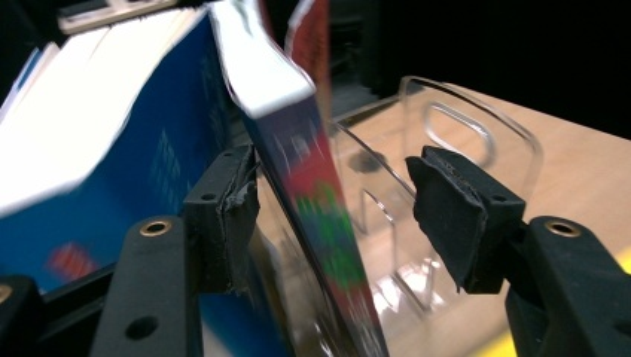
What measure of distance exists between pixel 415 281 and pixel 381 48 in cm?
127.5

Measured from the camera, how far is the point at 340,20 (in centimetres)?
172.2

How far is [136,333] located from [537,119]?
1.764ft

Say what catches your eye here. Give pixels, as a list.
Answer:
- tilted red-covered book (313, 185)

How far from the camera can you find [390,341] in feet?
0.856

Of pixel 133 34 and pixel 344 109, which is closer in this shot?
pixel 133 34

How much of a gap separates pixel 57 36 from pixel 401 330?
1578 millimetres

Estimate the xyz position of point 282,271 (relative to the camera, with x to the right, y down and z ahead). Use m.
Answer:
(-0.034, 0.093, 0.323)

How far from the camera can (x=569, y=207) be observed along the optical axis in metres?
0.334

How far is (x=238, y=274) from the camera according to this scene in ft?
0.278

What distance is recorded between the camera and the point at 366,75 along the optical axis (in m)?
1.568

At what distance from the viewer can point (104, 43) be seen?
0.544ft

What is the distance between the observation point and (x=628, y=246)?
0.962 ft

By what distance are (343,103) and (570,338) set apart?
73.91 inches

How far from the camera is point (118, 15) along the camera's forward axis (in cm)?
115.6

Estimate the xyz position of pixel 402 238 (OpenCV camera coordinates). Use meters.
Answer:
(0.091, 0.063, 0.337)

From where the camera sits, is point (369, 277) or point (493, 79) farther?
point (493, 79)

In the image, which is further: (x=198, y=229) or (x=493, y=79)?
(x=493, y=79)
